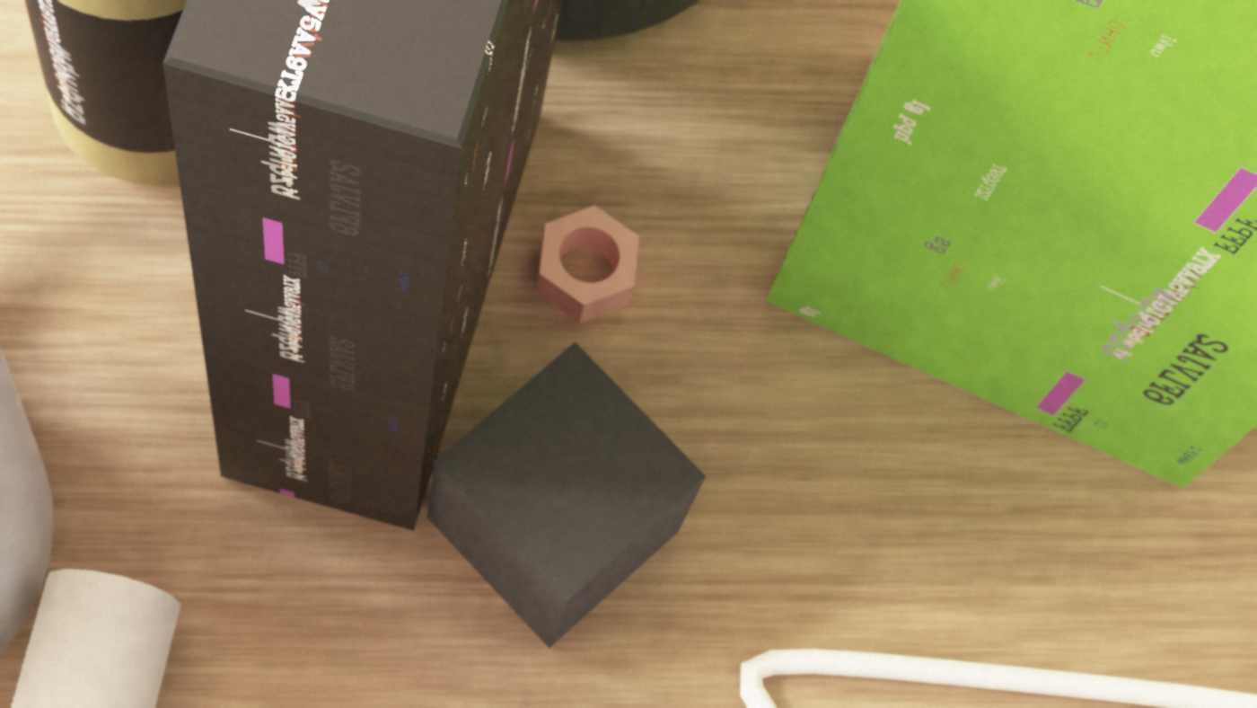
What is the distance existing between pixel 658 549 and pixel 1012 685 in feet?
0.24

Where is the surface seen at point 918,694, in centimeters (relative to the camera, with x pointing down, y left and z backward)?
(6.7, -5.7, -44.3)

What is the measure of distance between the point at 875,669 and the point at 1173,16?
0.16 metres

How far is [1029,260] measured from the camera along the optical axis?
1.344ft

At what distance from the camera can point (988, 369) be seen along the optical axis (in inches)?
17.89

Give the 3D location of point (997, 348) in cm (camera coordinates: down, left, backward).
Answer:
(-0.1, -7.3, -44.5)

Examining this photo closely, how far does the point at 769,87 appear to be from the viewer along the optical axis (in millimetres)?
488

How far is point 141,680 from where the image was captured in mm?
405

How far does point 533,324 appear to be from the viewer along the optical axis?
1.514ft

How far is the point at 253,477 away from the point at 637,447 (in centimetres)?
7.6

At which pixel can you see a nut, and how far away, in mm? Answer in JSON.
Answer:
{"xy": [595, 237], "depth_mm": 464}

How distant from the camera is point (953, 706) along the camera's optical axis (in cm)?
44.3

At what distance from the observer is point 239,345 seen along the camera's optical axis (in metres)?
0.37

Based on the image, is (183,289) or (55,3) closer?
(55,3)

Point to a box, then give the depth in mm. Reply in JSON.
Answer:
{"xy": [347, 224], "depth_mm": 316}

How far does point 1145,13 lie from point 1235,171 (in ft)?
0.13

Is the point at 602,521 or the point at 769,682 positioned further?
the point at 769,682

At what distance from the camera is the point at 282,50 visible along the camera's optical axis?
287 mm
